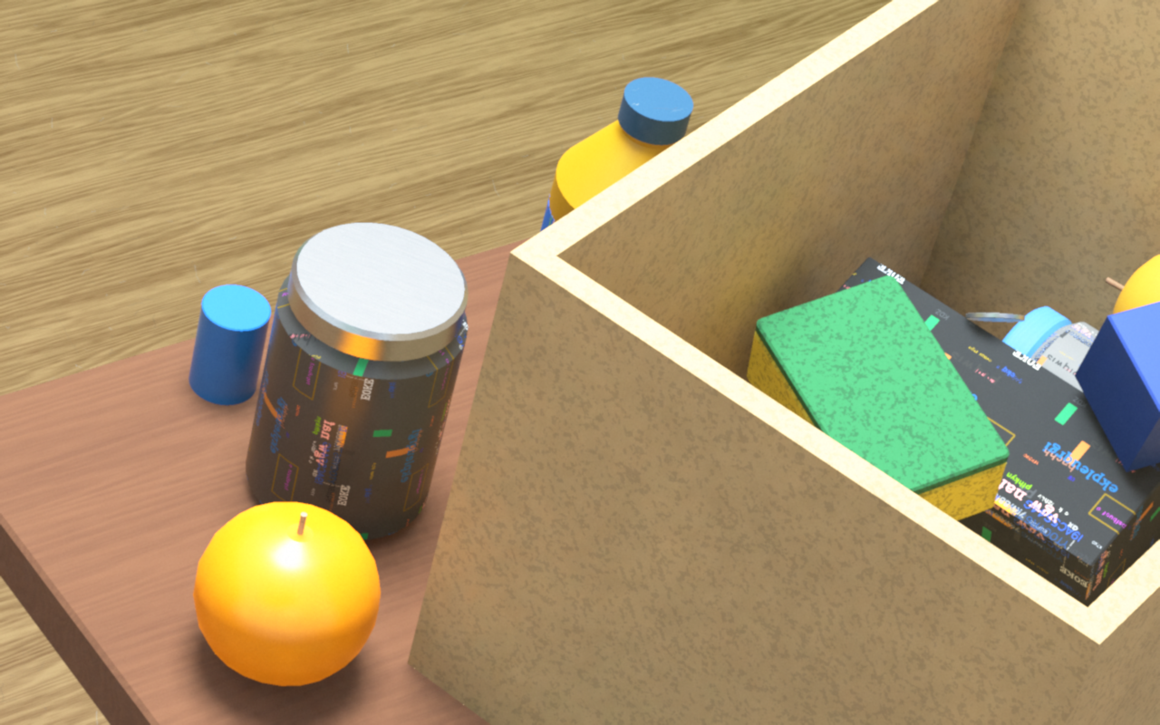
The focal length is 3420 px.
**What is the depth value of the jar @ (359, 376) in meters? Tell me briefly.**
The jar @ (359, 376) sits about 1.37 m away.

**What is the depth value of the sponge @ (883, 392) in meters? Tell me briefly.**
The sponge @ (883, 392) sits about 1.37 m away.

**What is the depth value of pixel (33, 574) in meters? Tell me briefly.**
Pixel (33, 574) sits about 1.39 m away.

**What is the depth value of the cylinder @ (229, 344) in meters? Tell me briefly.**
The cylinder @ (229, 344) sits about 1.46 m away.

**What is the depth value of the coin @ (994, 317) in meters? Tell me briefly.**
The coin @ (994, 317) sits about 1.43 m away.

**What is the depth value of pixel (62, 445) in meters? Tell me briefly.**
Pixel (62, 445) sits about 1.44 m away.

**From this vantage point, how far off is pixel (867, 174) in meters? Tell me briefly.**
1.48 m, roughly.

